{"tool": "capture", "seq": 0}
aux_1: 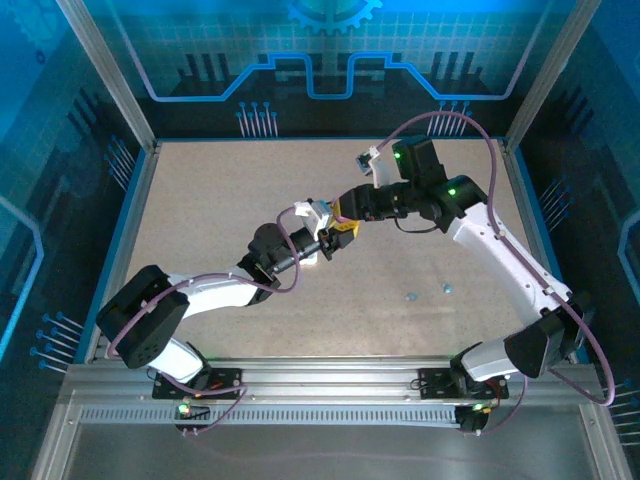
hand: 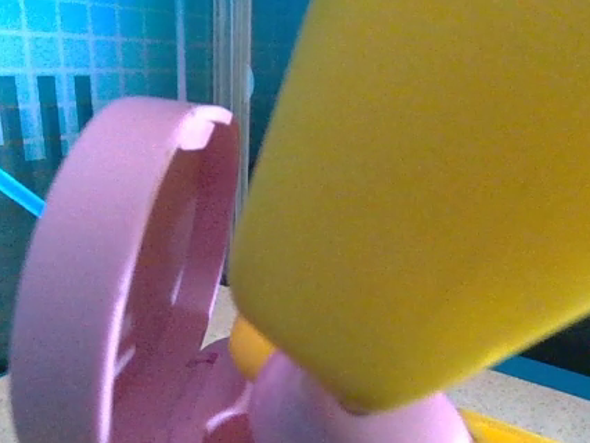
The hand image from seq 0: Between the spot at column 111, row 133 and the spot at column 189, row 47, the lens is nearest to the spot at column 111, row 133.
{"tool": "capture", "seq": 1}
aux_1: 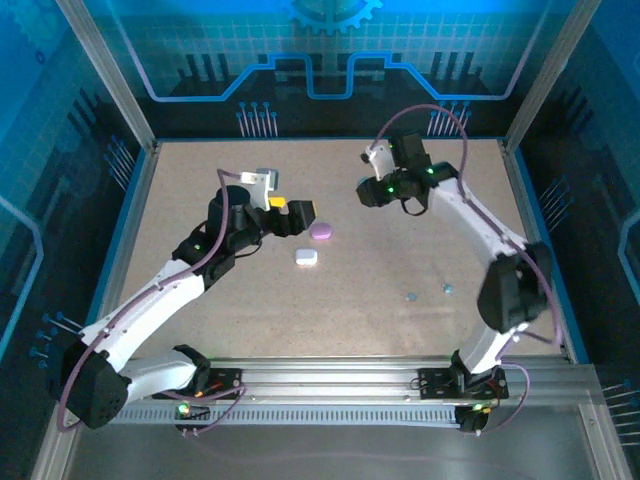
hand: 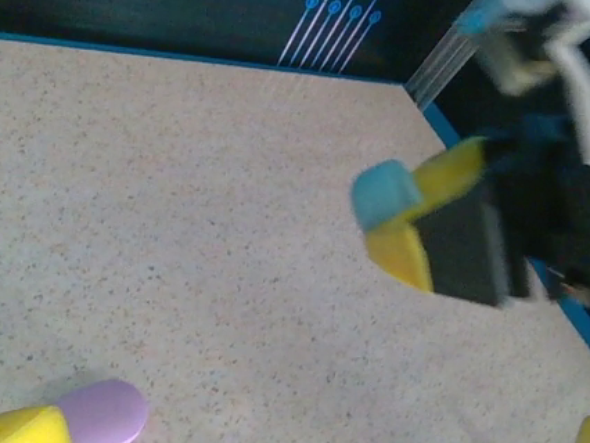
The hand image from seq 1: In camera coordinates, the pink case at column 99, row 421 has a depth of 12 inches.
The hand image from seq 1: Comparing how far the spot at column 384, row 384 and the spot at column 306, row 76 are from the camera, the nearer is the spot at column 384, row 384.
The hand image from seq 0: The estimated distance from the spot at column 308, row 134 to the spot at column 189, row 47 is 29 inches.
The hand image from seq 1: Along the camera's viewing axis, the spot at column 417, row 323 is 21 inches out.
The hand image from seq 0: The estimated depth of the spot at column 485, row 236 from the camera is 1 inch.
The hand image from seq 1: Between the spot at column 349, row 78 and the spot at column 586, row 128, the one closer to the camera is the spot at column 586, row 128.
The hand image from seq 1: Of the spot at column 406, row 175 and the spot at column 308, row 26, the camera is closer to the spot at column 406, row 175.
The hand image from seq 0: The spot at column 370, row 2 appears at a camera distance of 1 inch.
